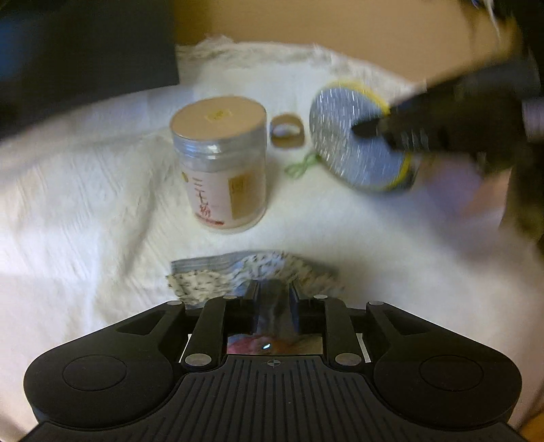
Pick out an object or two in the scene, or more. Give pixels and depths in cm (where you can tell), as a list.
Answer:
- small tan ring (287, 131)
- tan lid (219, 120): 17.5 cm
- folded blue-and-white printed cloth (238, 277)
- white blanket (85, 204): 20.3 cm

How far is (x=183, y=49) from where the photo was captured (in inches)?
11.68

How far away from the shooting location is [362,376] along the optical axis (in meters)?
0.055

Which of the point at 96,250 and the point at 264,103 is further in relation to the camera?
the point at 264,103

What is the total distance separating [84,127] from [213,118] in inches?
11.26

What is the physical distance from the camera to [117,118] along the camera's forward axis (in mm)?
305

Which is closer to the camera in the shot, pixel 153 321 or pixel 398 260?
pixel 153 321

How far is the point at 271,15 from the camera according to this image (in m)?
0.307

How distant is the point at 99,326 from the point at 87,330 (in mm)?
14

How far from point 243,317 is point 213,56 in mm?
372

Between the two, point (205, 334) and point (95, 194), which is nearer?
point (205, 334)

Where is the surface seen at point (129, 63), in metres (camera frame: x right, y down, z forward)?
(-0.183, -0.206, 0.233)

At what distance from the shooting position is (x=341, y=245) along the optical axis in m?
0.222

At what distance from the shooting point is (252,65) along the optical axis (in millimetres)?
326

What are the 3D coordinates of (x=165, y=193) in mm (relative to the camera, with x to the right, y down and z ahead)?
(-118, -36, 256)

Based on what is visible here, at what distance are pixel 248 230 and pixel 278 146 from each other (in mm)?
138

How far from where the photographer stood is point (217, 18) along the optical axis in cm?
30.2

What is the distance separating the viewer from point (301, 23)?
0.321 metres
